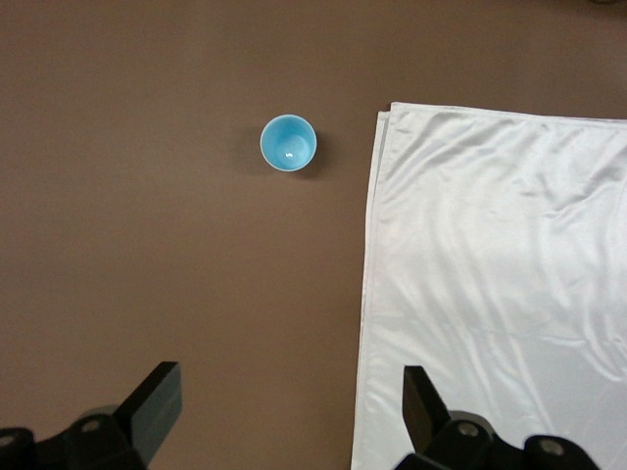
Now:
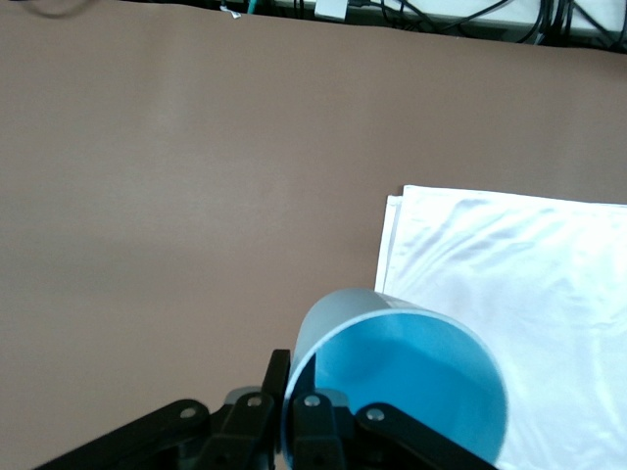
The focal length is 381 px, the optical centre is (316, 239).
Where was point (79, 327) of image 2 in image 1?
[128, 223]
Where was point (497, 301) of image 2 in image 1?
[466, 196]
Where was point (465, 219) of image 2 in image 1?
[441, 130]
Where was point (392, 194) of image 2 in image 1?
[381, 110]
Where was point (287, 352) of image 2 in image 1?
on the gripper
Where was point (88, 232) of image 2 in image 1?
[134, 144]
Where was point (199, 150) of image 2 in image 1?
[225, 75]
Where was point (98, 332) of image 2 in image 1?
[144, 226]
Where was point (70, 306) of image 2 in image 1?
[120, 206]
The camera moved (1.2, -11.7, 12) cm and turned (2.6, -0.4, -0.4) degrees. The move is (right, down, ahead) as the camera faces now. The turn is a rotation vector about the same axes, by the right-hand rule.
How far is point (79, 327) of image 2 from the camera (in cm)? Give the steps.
Match in image 1: (128, 223)
Lens distortion: small
With the camera's turn undone = (128, 223) rotated by (-2.6, 0.4, 0.4) degrees = (132, 239)
Parallax in y = 239 - 327 = -88 px
Pixels from centre = 239 - 239 = 0 px
Depth = (focal length · move down - pixels from centre · move ahead) / parallax = (381 · (-11.7) - 0 · 12) / (-88) = (-4457.7 - 0) / (-88) = -4457.7 / (-88) = 50.7 cm
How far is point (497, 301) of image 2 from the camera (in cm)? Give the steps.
Match in image 1: (466, 196)
Lens distortion: small
With the camera's turn undone = (466, 196) rotated by (-2.6, 0.4, 0.4) degrees = (469, 214)
Parallax in y = 214 - 301 = -87 px
Pixels from centre = 214 - 239 = -25 px
Depth = (focal length · move down - pixels from centre · move ahead) / parallax = (381 · (-11.7) - (-25) · 12) / (-87) = (-4457.7 - (-300)) / (-87) = -4157.7 / (-87) = 47.8 cm
